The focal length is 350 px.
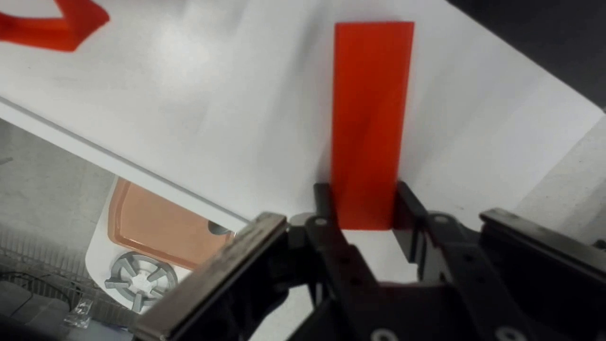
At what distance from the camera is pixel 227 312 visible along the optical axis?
8.7 centimetres

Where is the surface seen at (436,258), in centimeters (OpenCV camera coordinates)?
(4.2, 2.8, 10.9)

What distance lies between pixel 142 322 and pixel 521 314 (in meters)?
0.09

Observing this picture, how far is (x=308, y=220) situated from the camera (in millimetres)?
128

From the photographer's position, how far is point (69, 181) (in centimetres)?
114.6

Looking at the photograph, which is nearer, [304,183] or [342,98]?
[342,98]

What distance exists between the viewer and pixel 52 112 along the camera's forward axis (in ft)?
0.55

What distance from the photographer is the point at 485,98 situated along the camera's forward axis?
5.75 inches

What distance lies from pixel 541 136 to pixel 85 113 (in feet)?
0.69

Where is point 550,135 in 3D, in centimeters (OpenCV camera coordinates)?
(10.7, -1.5, 15.0)

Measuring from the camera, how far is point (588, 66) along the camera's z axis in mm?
136

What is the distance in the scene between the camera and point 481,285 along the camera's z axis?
8.6cm

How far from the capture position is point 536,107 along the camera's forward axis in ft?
0.48

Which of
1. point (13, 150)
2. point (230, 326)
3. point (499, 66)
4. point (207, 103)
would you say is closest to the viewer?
point (230, 326)

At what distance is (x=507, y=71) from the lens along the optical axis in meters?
0.14

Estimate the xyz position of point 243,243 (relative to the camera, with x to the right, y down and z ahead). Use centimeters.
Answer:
(-1.9, 2.4, 11.2)

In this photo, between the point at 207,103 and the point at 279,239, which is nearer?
the point at 279,239

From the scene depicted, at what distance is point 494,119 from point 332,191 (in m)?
0.08

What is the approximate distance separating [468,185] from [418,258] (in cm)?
5.3

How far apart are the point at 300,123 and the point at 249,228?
6.0cm

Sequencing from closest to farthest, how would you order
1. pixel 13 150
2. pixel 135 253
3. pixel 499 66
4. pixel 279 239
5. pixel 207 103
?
pixel 279 239 → pixel 499 66 → pixel 207 103 → pixel 135 253 → pixel 13 150

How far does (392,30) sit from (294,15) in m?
0.04

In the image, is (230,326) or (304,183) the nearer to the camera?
(230,326)
